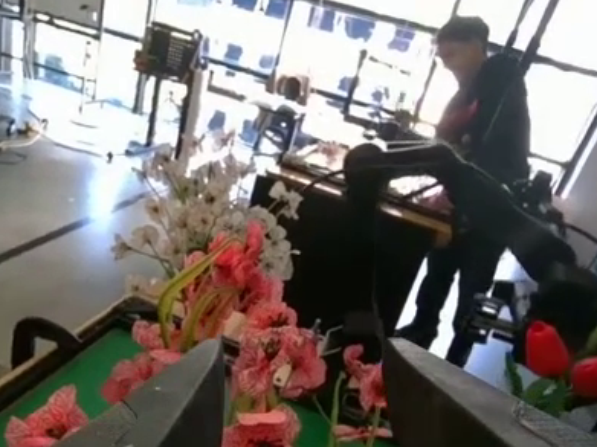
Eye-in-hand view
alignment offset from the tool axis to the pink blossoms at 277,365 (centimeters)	left by 0.3, down by 5.2
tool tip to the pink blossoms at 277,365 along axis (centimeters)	9.0
